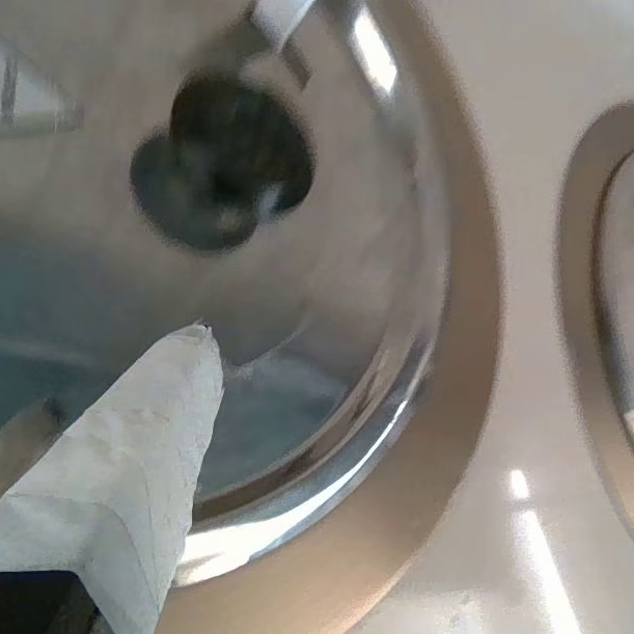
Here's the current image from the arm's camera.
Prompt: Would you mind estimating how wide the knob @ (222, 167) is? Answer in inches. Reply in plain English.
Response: The knob @ (222, 167) measures 2 in across.

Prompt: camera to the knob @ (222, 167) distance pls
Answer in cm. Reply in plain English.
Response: Looking through the camera, the knob @ (222, 167) is about 21 cm away.

